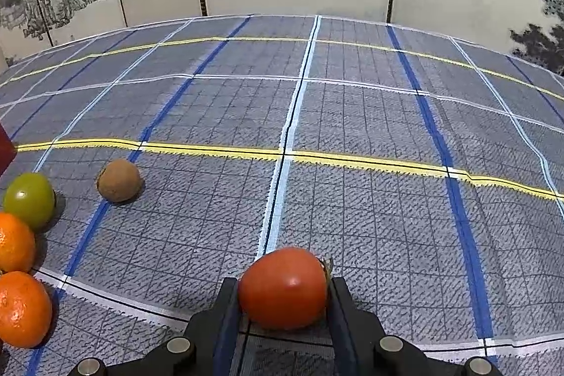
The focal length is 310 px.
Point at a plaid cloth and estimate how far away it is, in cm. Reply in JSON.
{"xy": [384, 130], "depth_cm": 20.2}
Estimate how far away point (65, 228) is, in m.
0.154
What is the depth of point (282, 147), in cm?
19.2
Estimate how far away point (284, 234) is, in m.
0.150
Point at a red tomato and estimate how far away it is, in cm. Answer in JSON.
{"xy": [283, 287], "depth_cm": 10.2}
